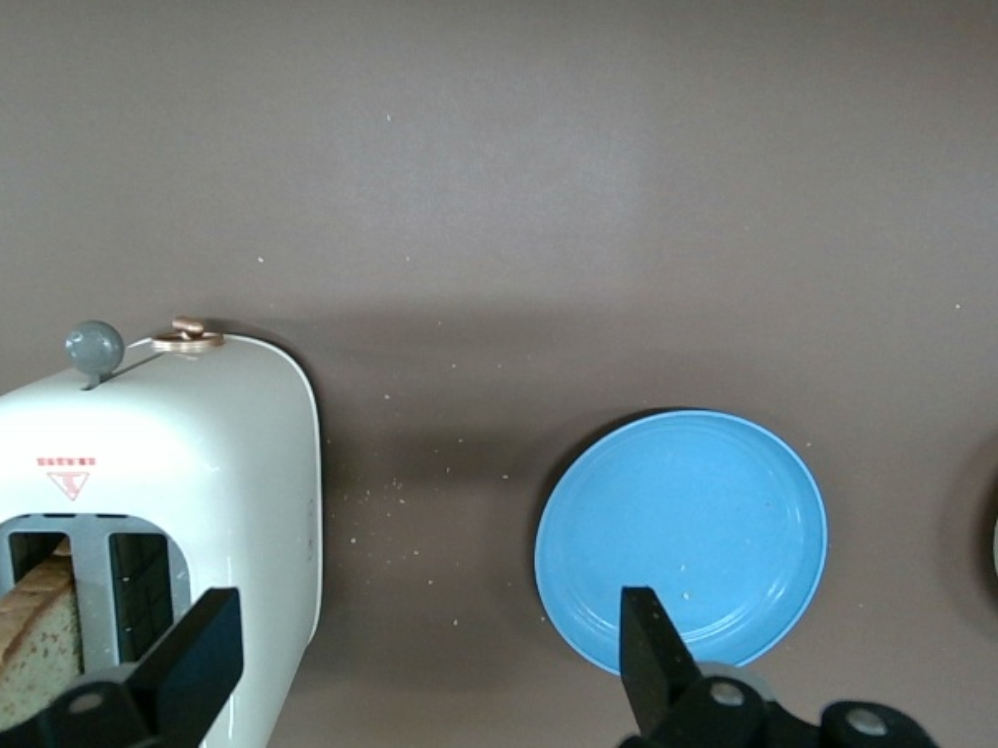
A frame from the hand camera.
how far up or down should you move the gripper, in its own frame, to line up on the toaster located at [172, 462]? Around 1.0cm up, I think.
how far up or down should you move the gripper, in its own frame, to line up on the bread slice located at [17, 657]? Around 5.9cm down, I think.
does the blue plate located at [690, 503] fall within 47cm of gripper tips
Answer yes or no. yes
Find the distance between the toaster located at [172, 462] and the camera. Maybe 26.6cm.
